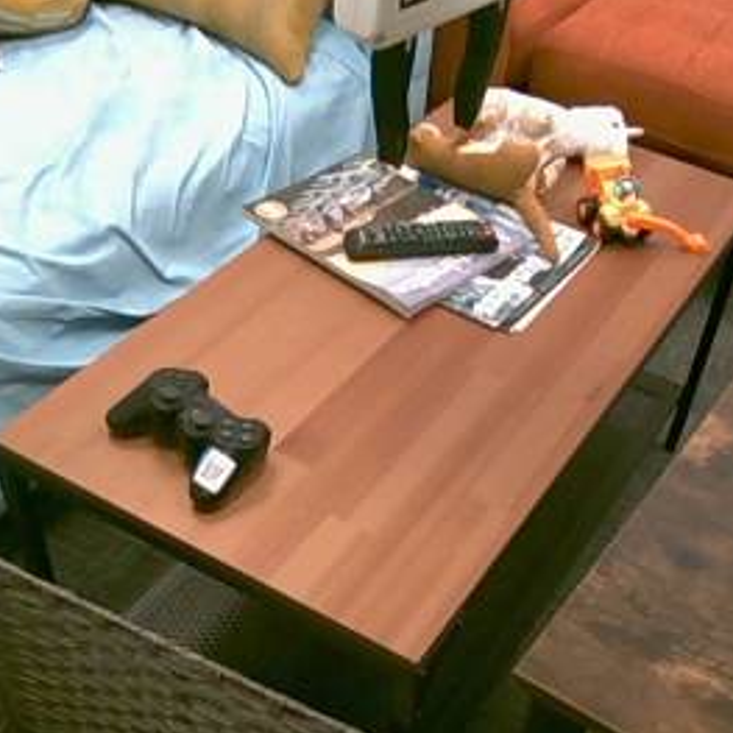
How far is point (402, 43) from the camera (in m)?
0.689
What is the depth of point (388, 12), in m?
0.651
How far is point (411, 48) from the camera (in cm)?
70.0
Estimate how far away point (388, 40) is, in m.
0.665
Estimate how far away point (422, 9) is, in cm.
67.6
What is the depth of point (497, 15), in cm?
76.3
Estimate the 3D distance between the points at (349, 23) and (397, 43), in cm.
4.1
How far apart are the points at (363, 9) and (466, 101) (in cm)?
17.5
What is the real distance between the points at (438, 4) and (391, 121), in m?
0.081
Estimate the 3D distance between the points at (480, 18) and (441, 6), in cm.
7.9
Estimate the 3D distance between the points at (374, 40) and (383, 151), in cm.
11.2
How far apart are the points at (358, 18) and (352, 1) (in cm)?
1.0
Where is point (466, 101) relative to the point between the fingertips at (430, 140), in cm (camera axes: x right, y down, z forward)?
2.7, -3.2, 1.1
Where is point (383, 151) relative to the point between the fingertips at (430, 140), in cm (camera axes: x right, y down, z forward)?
-3.3, 1.9, -3.1
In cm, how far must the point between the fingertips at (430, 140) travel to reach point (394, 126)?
6.1
